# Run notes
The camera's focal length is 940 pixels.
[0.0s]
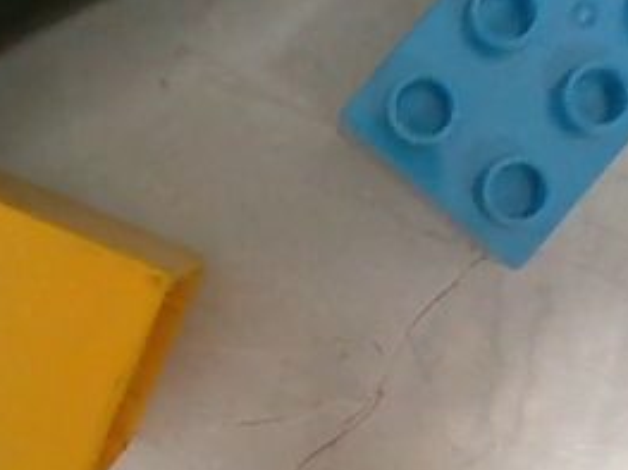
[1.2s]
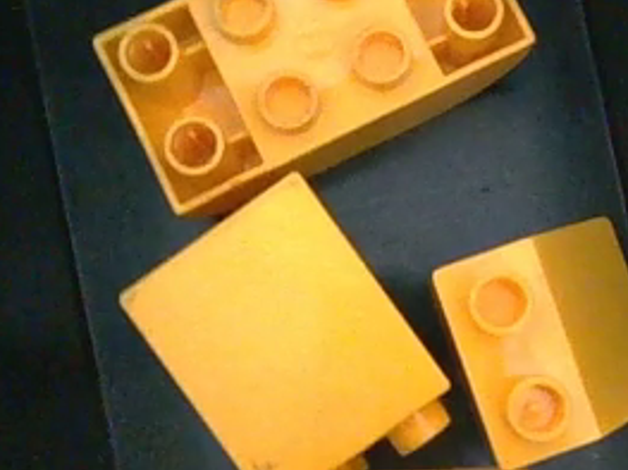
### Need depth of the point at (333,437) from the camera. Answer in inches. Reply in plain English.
The z-distance from the camera to the point at (333,437) is 5.3 in.

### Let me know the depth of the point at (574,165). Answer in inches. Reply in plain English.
The scene depth at the point at (574,165) is 6.5 in.

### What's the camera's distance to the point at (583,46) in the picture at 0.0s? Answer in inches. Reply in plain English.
The point at (583,46) in the picture at 0.0s is at a depth of 4.8 in.

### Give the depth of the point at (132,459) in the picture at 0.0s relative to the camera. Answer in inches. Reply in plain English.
The scene depth at the point at (132,459) in the picture at 0.0s is 5.7 in.

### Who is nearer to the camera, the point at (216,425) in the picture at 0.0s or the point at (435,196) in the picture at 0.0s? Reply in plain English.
The point at (216,425) in the picture at 0.0s and the point at (435,196) in the picture at 0.0s differ in depth, and the closer of them is the point at (435,196) in the picture at 0.0s.

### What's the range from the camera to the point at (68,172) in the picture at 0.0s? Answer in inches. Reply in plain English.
The point at (68,172) in the picture at 0.0s appears at a camera distance of 5.6 in.

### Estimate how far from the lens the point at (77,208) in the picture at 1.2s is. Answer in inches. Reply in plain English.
The camera is separated from the point at (77,208) in the picture at 1.2s by 6.8 in.

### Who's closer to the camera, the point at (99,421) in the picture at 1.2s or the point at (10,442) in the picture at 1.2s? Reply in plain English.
Between the point at (99,421) in the picture at 1.2s and the point at (10,442) in the picture at 1.2s, the lens is nearest to the point at (10,442) in the picture at 1.2s.

